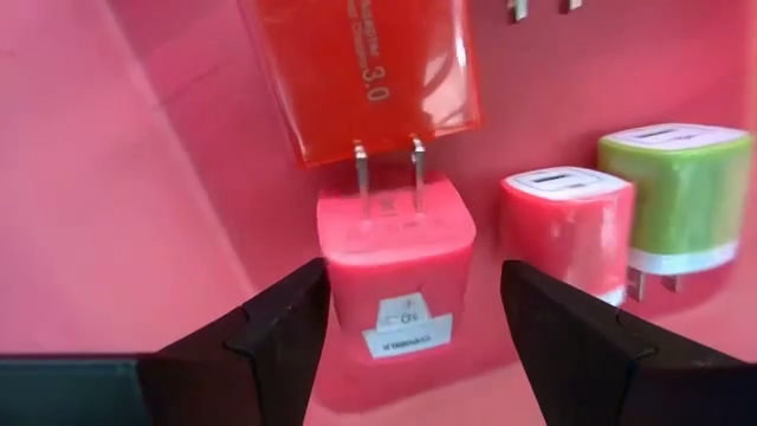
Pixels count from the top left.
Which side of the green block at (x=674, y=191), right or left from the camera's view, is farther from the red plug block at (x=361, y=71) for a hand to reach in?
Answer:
right
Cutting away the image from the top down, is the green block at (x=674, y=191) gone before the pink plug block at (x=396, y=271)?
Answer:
yes
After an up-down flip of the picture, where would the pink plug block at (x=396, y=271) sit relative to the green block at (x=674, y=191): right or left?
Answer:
left
